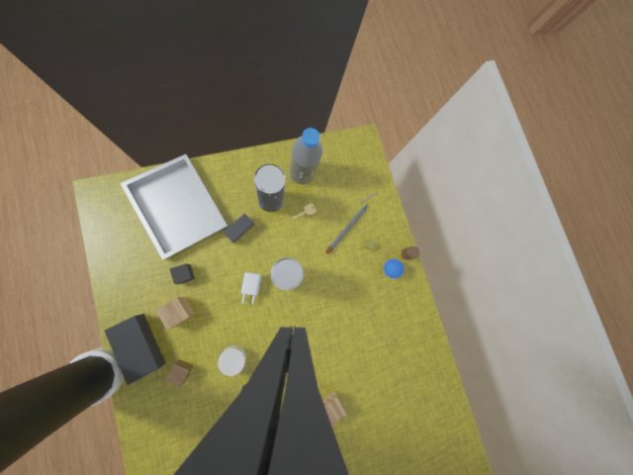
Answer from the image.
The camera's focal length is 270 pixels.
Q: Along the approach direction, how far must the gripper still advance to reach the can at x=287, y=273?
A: 11.5 inches more.
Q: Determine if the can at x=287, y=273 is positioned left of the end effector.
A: Yep.
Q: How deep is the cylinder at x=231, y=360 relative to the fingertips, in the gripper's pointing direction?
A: 12.8 inches along the approach axis.
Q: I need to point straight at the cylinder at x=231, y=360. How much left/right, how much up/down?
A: About 5.7 inches to the left and 9.3 inches down.
